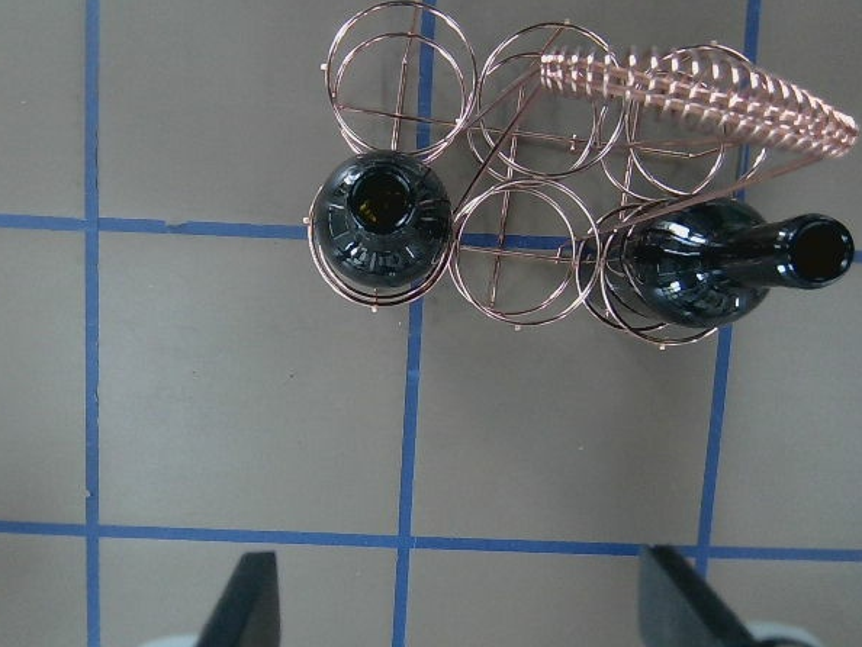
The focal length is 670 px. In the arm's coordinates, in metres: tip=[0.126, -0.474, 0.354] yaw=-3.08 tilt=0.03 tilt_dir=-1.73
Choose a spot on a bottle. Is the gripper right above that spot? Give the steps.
Bottle: pixel (380, 212)
Spot straight below the gripper: (419, 370)
Offset right in the picture ~ -0.019 m
Offset up in the picture ~ 0.094 m
Picture right, in the arm's axes = (cos(yaw), sin(yaw)) = (cos(-3.08), sin(-3.08)) = (-0.998, -0.062)
Picture up, in the arm's axes = (-sin(yaw), cos(yaw)) = (0.062, -0.998)
Move = offset right * picture right + offset up * picture up = -0.019 * (-0.998, -0.062) + 0.094 * (0.062, -0.998) = (0.025, -0.093) m
Target = tip + move = (0.126, -0.474) + (0.025, -0.093) = (0.151, -0.567) m
Length of the move = sqrt(0.025**2 + (-0.093)**2) = 0.096 m
Lined up (within 0.02 m)? 0.096 >= 0.02, so no
